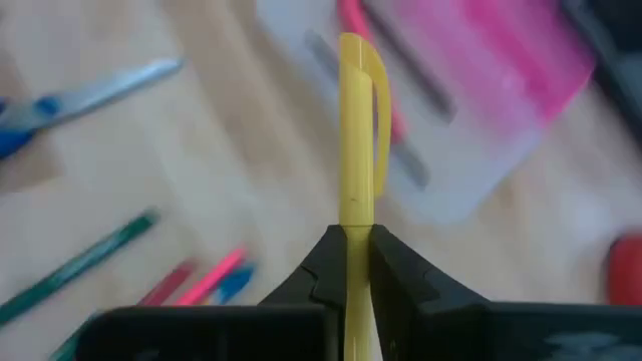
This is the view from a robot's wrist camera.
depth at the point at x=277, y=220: 207 mm.
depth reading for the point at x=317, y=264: 76 mm.
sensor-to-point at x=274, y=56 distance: 241 mm.
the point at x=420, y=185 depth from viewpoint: 249 mm.
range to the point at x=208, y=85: 217 mm.
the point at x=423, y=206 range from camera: 245 mm.
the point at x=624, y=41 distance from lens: 362 mm.
